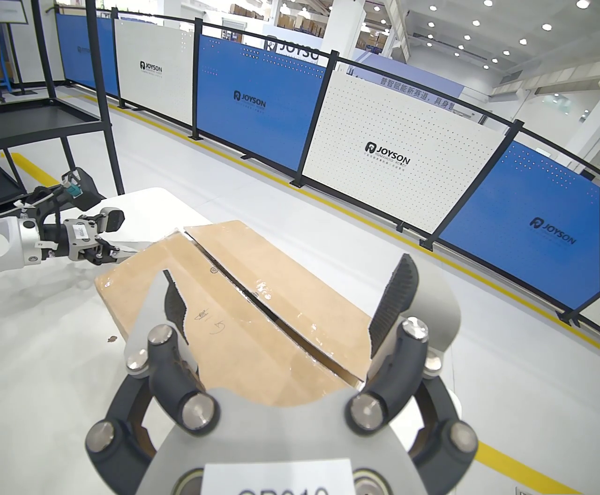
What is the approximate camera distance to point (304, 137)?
221.9 cm

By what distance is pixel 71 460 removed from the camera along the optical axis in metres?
0.24

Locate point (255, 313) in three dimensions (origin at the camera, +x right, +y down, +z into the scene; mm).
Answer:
(-48, 81, 264)

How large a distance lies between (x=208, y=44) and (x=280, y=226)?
1973 mm

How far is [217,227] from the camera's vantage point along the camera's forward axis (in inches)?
14.41

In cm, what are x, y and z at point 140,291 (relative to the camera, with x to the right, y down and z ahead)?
(-18.0, 5.4, 25.8)

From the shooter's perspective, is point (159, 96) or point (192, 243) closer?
point (192, 243)

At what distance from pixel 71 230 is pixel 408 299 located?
1.702 feet

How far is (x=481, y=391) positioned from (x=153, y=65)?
387.1 centimetres

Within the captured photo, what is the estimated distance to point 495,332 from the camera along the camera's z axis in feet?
4.81

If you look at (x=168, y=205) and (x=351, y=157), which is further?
(x=351, y=157)

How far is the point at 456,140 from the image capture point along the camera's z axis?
1752 mm

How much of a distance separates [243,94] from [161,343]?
8.753 ft

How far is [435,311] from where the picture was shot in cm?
8.1

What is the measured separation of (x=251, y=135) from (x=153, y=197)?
1.98 metres

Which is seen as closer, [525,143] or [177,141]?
[525,143]

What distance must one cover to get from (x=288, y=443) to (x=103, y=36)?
155.53 inches

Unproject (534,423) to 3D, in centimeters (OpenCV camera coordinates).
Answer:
(119.1, 89.4, 100.9)

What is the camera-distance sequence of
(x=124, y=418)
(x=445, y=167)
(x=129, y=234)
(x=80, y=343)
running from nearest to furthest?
(x=124, y=418), (x=80, y=343), (x=129, y=234), (x=445, y=167)

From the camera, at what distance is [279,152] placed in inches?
94.04

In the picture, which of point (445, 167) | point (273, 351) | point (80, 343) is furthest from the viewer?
point (445, 167)

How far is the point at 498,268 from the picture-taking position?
2005 millimetres

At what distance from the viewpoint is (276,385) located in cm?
22.0
